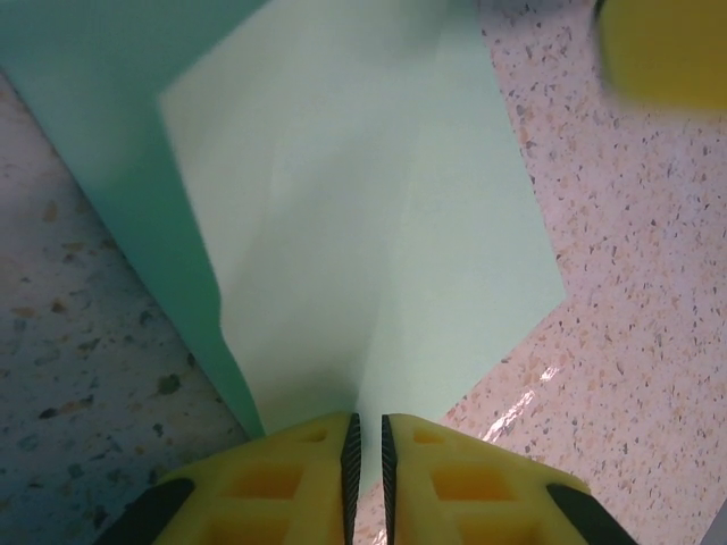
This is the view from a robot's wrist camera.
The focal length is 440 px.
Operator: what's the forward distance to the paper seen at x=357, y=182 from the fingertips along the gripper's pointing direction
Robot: It's 2.2 cm.
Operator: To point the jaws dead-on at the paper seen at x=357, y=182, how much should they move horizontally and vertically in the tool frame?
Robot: You'd move 0.3 cm to the left and 4.8 cm up.
